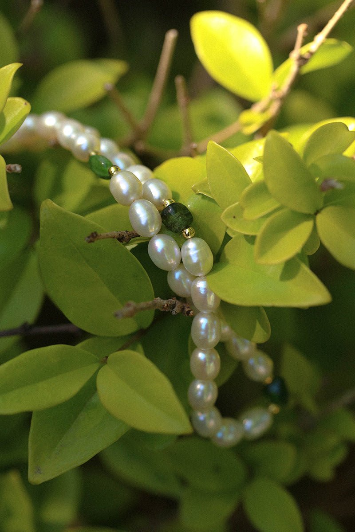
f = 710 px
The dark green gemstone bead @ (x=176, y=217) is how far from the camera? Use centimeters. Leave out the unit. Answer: 15.1
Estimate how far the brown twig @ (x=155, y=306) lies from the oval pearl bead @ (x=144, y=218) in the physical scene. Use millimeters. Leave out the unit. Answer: 20
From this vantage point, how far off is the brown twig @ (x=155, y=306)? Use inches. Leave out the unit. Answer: 5.6
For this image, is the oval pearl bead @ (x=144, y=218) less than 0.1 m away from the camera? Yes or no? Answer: No
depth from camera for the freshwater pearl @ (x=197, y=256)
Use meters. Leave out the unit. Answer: 0.149
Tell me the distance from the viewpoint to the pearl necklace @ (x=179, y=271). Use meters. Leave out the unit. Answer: 0.155
